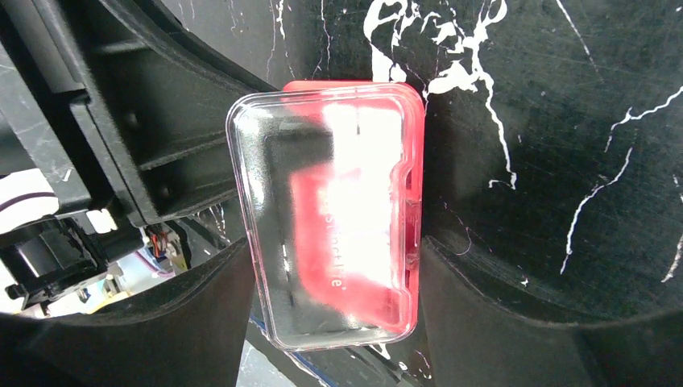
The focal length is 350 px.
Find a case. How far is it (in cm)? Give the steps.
Pixel: (346, 185)
Edges: (242, 216), (420, 216)
Size in pixels = 420 - 242 = 178 px
Real size: about 6.6 cm
Distance = focal length * real size / size in pixels = 350 * 6.6 / 178 = 13.0 cm
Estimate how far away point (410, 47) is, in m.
0.136
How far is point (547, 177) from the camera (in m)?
0.125
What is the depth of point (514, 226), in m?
0.141
